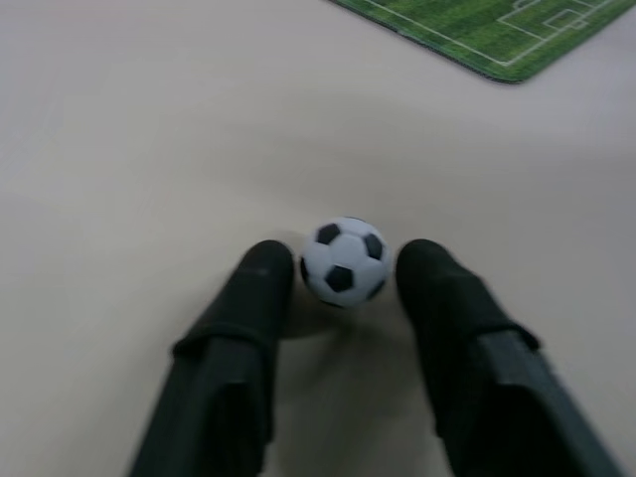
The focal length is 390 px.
Operator: What's the distance to pixel (536,29) from the camera position?
Robot: 216 mm
Operator: How far is pixel (306,244) from me, looking through this camera?
Robot: 100 mm
Operator: Between pixel (570,42) and pixel (399,287), which is nearer the lens?
Robot: pixel (399,287)
Operator: Depth-wise, how much farther is pixel (587,18) than the soccer ball at (344,261)?
Robot: 131 mm
Operator: How long would a straight line from the soccer ball at (344,261) to pixel (293,281) be?
Robot: 14 mm
Operator: From this vantage point, how far off is pixel (515,332)?
Robot: 68 mm
